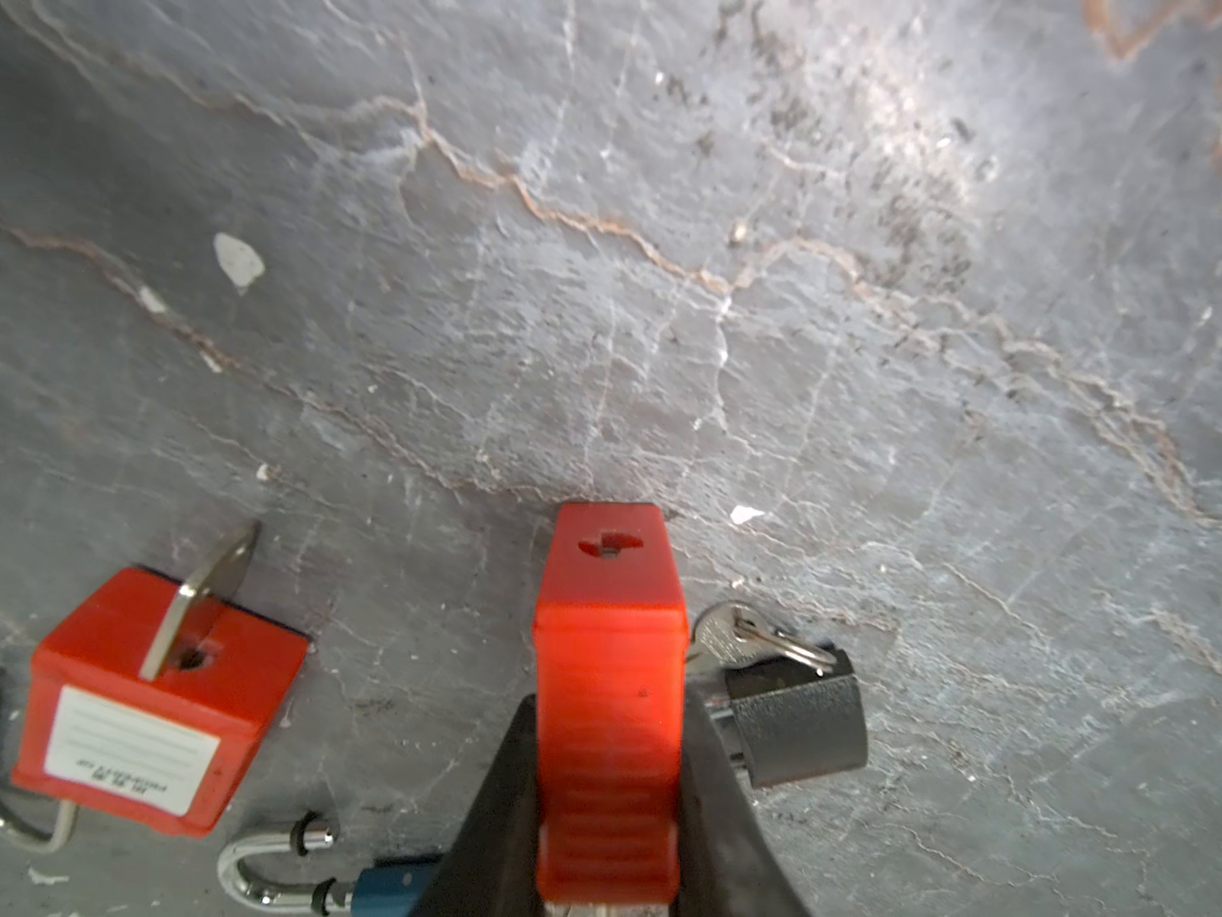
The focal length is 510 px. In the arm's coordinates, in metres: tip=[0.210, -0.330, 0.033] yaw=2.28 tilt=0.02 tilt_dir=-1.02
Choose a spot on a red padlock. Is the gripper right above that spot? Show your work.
Red padlock: at (162, 673)
Where the gripper would land: (606, 732)
Error right in the image ≈ -0.079 m
Error up in the image ≈ 0.012 m
Image right, in the arm's axes = (cos(yaw), sin(yaw)) = (cos(2.28), sin(2.28)) = (-0.651, 0.759)
Image up, in the arm's axes = (-sin(yaw), cos(yaw)) = (-0.759, -0.651)
Move = error right * image right + error up * image up = -0.079 * (-0.651, 0.759) + 0.012 * (-0.759, -0.651) = (0.042, -0.068) m
Target = tip + move = (0.210, -0.330) + (0.042, -0.068) = (0.252, -0.398) m
Length of the move = sqrt(0.042^2 + (-0.068)^2) = 0.080 m
Lined up (within 0.02 m)? 0.080 >= 0.02, so no
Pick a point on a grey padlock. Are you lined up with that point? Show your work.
Grey padlock: at (798, 711)
Where the gripper would land: (606, 732)
Error right in the image ≈ 0.041 m
Error up in the image ≈ -0.013 m (as if seen from straight overhead; perspective puts the point's pixel above the landing spot)
Image right, in the arm's axes = (cos(yaw), sin(yaw)) = (cos(2.28), sin(2.28)) = (-0.651, 0.759)
Image up, in the arm's axes = (-sin(yaw), cos(yaw)) = (-0.759, -0.651)
Move = error right * image right + error up * image up = 0.041 * (-0.651, 0.759) + (-0.013) * (-0.759, -0.651) = (-0.017, 0.040) m
Target = tip + move = (0.210, -0.330) + (-0.017, 0.040) = (0.193, -0.290) m
Length of the move = sqrt((-0.017)^2 + 0.040^2) = 0.043 m
Lined up (within 0.02 m)? 0.043 >= 0.02, so no
